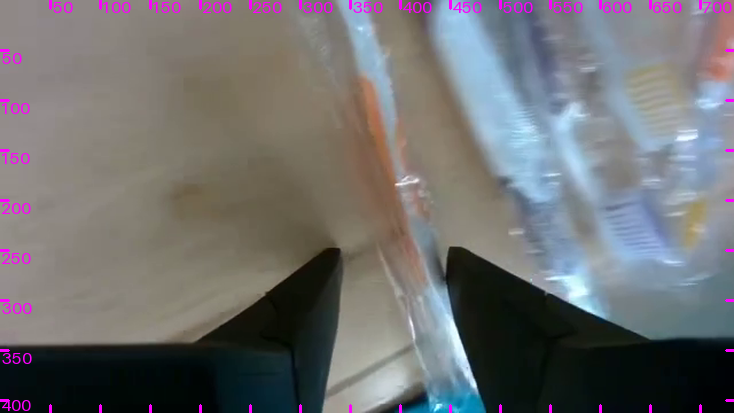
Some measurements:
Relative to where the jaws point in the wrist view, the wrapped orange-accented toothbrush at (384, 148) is three centimetres up.
